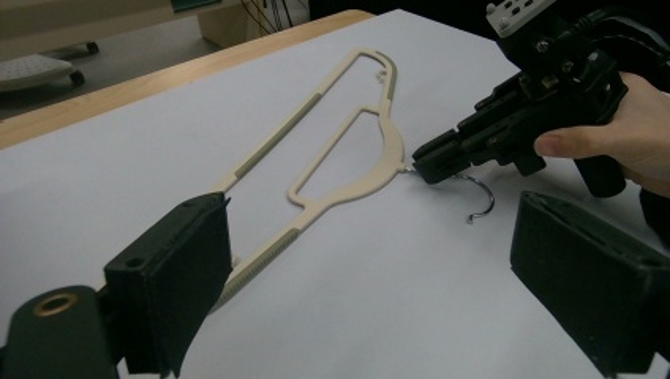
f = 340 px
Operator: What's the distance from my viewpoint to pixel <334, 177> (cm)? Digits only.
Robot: 29
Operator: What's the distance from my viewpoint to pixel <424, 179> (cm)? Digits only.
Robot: 28
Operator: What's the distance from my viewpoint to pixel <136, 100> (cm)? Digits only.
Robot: 40
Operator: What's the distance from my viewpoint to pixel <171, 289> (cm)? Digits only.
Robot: 7
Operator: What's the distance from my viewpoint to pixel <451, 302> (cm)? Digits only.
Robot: 21
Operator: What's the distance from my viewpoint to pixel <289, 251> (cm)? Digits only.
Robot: 24
